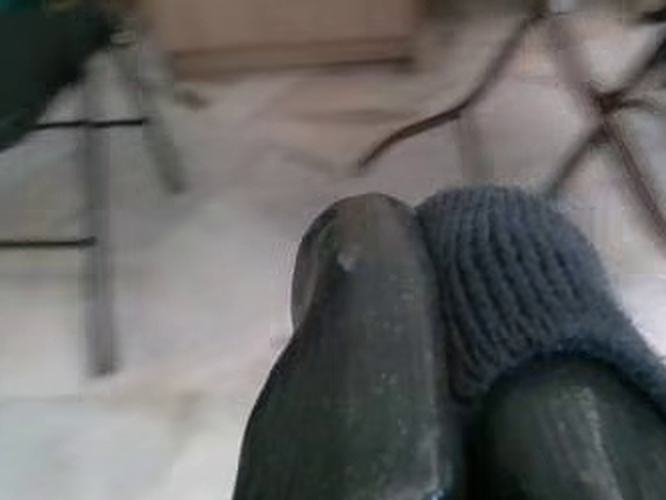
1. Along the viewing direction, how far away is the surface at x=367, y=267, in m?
0.075 metres from the camera.
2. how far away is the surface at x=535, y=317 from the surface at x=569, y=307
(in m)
Somewhere around 0.003 metres.
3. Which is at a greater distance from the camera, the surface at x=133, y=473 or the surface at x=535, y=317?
The surface at x=133, y=473 is farther.
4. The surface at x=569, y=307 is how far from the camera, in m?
Looks like 0.069 metres.
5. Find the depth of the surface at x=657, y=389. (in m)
Close to 0.066 metres.
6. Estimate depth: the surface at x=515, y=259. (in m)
0.073 metres from the camera.
